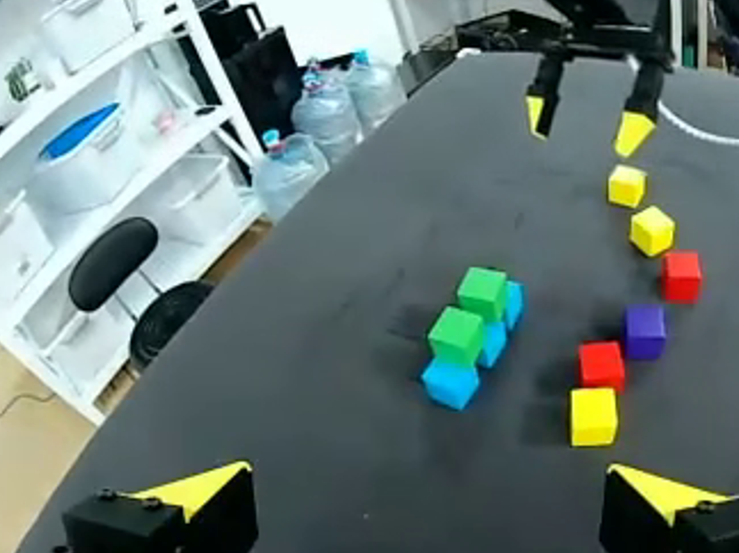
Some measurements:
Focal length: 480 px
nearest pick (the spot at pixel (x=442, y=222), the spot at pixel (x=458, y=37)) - the spot at pixel (x=442, y=222)
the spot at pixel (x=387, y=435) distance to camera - 0.36 meters
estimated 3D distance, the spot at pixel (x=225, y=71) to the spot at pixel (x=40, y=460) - 1.72 meters
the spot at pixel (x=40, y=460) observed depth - 1.53 meters
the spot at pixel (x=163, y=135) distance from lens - 1.65 meters
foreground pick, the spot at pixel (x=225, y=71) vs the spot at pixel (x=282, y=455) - the spot at pixel (x=282, y=455)
